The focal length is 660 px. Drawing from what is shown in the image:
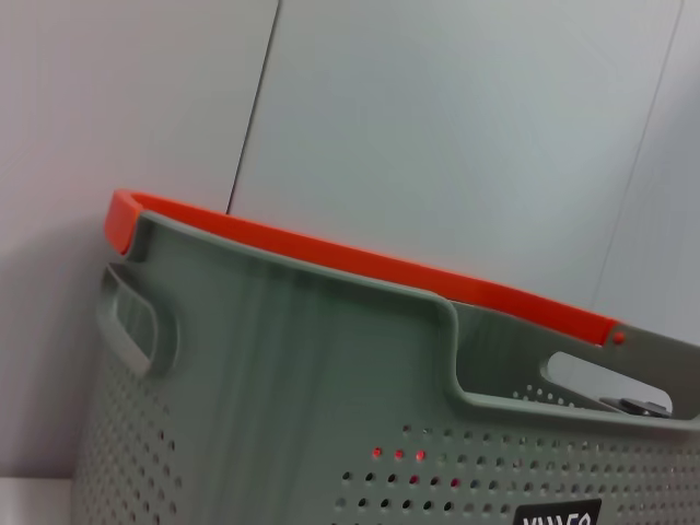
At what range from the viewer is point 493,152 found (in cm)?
58.5

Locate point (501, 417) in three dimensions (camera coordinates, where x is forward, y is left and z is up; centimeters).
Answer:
(27.7, -6.5, -6.2)

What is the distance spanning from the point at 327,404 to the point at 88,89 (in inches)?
11.48

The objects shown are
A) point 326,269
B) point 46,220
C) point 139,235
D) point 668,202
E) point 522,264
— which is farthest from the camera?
point 668,202

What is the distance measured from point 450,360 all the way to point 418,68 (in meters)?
0.340

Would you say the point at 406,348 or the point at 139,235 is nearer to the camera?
the point at 406,348

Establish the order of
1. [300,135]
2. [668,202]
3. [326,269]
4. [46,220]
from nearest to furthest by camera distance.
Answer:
[326,269] < [46,220] < [300,135] < [668,202]

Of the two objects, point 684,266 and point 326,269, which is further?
point 684,266

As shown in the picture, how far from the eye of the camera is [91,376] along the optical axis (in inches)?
18.25

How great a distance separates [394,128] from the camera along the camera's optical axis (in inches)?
20.97

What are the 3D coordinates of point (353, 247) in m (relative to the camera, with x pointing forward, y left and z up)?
(0.524, -0.008, 0.015)

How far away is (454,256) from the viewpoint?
0.589m

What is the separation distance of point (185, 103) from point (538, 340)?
33.7 centimetres

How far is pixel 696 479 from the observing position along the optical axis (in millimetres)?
372

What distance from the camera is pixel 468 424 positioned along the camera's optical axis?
270mm

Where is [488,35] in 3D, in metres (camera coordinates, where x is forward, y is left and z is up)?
(0.556, -0.120, 0.192)

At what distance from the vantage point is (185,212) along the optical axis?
17.58 inches

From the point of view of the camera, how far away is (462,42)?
54.5 cm

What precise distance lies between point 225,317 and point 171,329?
0.041 m

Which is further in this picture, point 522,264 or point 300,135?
point 522,264

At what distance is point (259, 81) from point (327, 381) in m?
0.298

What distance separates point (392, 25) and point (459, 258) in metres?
0.205

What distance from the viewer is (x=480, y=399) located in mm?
264
